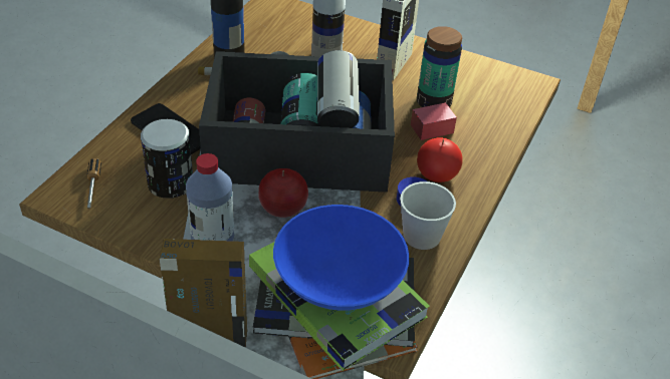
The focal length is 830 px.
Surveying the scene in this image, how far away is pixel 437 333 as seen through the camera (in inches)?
86.33

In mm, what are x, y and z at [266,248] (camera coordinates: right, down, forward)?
(-98, 84, 1182)

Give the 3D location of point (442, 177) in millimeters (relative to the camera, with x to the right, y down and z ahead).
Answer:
(173, -19, 1340)

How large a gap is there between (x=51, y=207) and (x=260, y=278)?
1.222 feet

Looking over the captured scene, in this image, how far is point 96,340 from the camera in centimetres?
81.1

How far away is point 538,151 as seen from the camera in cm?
274.4

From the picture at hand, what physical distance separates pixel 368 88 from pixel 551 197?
132.1 cm

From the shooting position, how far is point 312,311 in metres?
1.106

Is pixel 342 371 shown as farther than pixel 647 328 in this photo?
No

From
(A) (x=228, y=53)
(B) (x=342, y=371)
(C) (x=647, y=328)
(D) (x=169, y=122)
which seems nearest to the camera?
(B) (x=342, y=371)

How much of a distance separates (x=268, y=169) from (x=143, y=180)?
0.208 meters

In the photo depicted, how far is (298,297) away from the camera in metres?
1.121

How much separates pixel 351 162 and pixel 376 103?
0.635 feet

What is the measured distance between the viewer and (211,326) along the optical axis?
1.074 meters

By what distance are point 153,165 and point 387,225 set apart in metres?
0.378

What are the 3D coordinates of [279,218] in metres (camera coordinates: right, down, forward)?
(-0.086, 0.045, 1.296)

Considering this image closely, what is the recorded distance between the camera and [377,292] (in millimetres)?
1117

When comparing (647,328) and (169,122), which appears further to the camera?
(647,328)

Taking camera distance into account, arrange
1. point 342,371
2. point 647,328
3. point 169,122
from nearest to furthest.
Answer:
point 342,371
point 169,122
point 647,328

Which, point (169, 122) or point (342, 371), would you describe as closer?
point (342, 371)

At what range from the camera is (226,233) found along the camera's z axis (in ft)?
4.025

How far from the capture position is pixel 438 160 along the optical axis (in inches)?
52.21

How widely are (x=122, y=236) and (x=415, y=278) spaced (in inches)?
17.57
